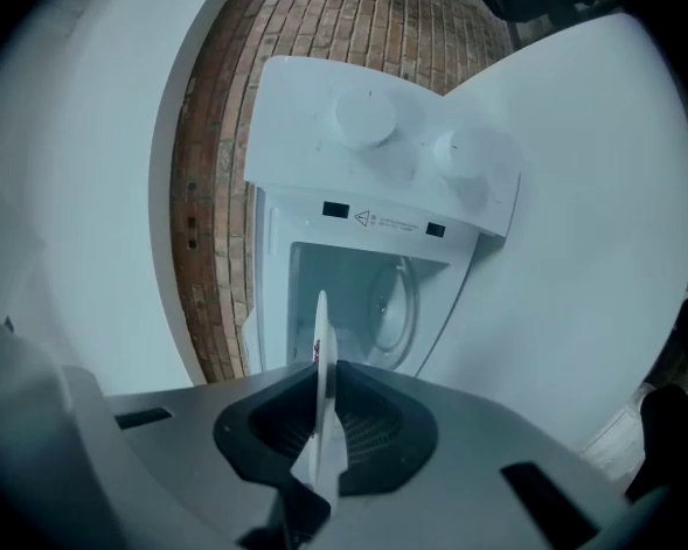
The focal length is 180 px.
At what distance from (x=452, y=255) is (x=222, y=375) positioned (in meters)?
1.075

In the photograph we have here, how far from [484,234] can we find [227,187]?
638 mm

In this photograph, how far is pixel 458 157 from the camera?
0.098m

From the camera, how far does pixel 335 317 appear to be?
0.508 meters

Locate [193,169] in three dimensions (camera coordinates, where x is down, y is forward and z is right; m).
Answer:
(-0.343, 0.407, -0.479)

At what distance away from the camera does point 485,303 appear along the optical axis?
7.06 inches

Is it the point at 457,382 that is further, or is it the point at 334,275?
the point at 334,275

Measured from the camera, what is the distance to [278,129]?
90 millimetres

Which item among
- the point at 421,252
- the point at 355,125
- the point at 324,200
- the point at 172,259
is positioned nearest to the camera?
the point at 355,125

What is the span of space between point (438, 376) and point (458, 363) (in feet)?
0.151

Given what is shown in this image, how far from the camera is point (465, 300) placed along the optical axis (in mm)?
210

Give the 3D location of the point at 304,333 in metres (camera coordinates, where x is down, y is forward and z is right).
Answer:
(0.159, 0.459, -0.107)

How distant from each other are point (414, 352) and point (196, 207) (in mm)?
709

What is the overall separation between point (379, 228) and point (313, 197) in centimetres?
6.5

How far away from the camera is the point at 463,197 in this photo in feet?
0.410

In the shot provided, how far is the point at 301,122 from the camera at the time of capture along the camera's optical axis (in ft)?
0.298

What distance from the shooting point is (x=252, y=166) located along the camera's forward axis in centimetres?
9.7

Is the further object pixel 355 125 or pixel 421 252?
pixel 421 252

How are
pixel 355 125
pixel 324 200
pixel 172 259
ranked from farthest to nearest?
pixel 172 259 → pixel 324 200 → pixel 355 125

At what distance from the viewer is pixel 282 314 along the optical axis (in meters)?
0.180

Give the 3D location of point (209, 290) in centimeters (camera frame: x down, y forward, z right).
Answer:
(5.6, 56.1, -50.4)

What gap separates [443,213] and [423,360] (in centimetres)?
22.2

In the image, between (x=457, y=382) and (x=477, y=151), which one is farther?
(x=457, y=382)
